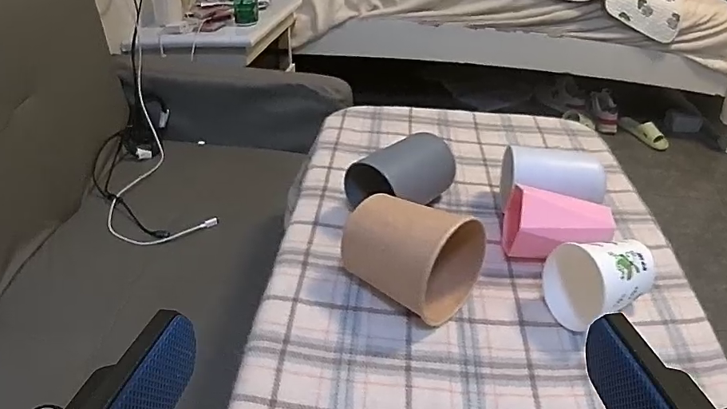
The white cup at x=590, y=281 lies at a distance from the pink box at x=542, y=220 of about 8 cm.
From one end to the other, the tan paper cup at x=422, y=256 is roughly 12 cm.
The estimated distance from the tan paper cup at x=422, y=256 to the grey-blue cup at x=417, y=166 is 15 cm.
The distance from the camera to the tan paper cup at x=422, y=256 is 34 cm.
